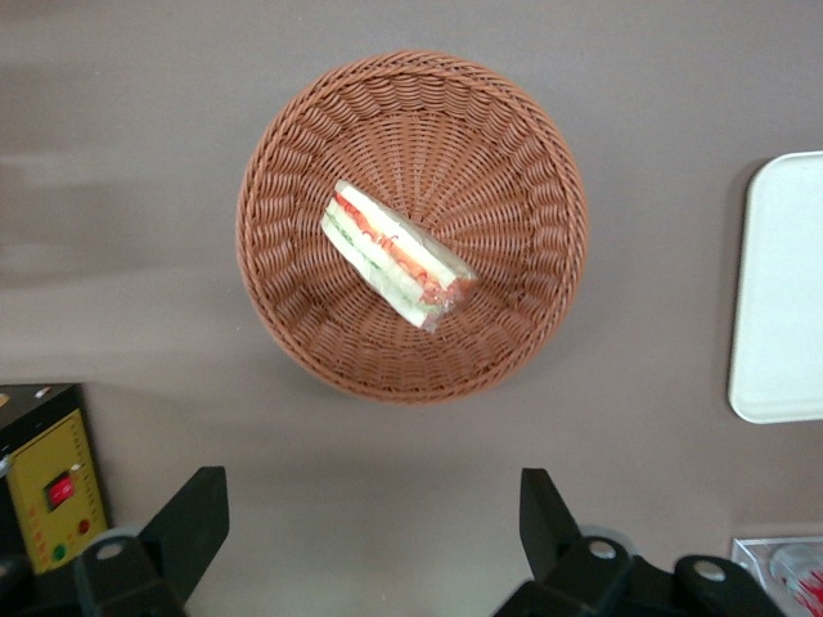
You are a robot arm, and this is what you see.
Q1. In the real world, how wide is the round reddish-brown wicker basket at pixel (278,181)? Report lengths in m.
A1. approx. 0.29 metres

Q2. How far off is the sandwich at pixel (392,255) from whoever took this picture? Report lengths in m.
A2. approx. 0.37 metres

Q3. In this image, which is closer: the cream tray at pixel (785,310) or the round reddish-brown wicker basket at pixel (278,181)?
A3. the round reddish-brown wicker basket

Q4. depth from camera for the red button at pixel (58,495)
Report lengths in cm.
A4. approx. 46 centimetres

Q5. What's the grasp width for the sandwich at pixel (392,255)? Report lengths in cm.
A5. approx. 6 centimetres

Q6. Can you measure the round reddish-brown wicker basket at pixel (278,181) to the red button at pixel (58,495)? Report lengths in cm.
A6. approx. 36 centimetres

